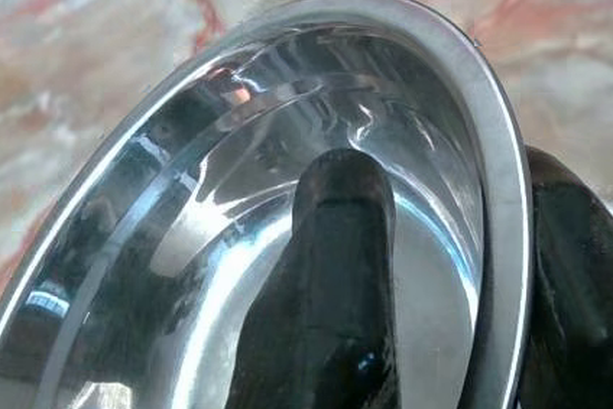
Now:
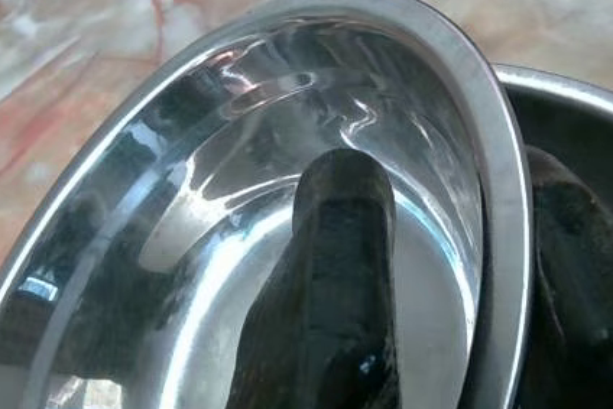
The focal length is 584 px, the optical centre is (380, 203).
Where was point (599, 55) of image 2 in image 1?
out of view
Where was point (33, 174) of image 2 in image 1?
hidden
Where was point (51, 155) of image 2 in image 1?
hidden
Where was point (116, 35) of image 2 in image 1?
hidden
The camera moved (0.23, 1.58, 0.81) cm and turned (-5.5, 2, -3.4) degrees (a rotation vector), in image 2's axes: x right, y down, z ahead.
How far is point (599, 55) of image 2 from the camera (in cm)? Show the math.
Match in image 1: out of view, so can't triangulate
Depth ≈ 17.8 cm
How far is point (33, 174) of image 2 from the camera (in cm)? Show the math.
Match in image 1: hidden, so can't triangulate
Depth ≈ 24.1 cm
